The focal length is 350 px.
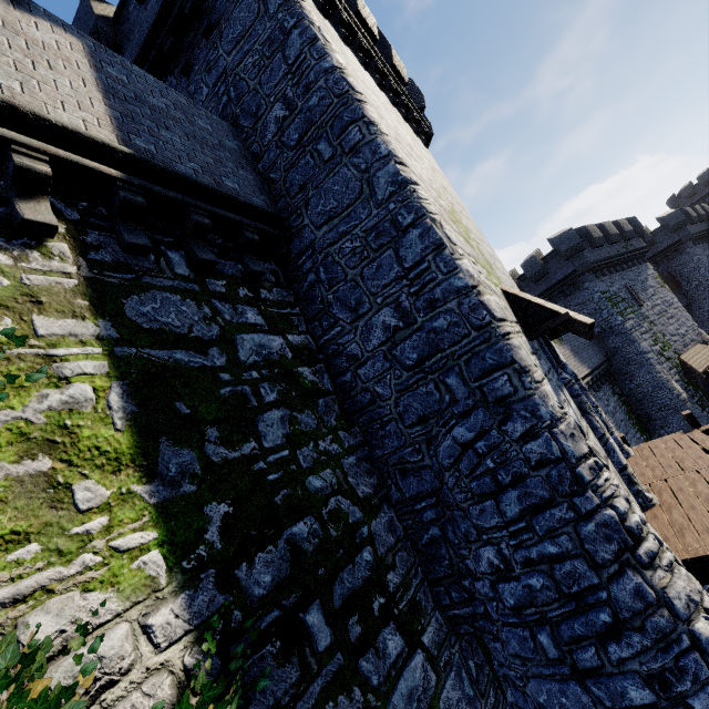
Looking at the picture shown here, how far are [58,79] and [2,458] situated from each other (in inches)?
186

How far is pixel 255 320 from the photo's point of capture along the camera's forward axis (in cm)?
577

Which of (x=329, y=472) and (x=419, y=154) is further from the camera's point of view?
(x=419, y=154)

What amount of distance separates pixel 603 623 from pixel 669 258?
150 ft

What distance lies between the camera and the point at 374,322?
6160 mm

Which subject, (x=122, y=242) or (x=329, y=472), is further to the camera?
(x=329, y=472)

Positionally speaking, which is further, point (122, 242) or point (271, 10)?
point (271, 10)

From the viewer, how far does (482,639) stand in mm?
15734

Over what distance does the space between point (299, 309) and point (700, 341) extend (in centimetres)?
3436

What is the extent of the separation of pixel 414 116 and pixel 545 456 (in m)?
14.1

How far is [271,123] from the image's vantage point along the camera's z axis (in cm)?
732

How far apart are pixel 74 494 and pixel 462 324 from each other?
193 inches

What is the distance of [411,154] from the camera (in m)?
7.94

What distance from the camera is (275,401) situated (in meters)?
5.19

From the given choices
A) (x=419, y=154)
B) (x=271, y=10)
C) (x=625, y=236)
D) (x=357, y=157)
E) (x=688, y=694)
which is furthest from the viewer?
(x=625, y=236)

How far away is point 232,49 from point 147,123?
413cm

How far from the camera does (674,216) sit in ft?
115

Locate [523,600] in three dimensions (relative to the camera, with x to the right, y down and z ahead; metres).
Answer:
(2.16, 3.16, 4.54)

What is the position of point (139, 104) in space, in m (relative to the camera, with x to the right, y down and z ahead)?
(-3.34, -3.87, 5.49)

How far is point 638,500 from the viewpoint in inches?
263

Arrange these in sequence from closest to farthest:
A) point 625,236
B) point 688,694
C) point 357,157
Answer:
point 688,694 → point 357,157 → point 625,236

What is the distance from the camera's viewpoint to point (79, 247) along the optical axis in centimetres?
409

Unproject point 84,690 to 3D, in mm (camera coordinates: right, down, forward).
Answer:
(-1861, 2319, 2445)
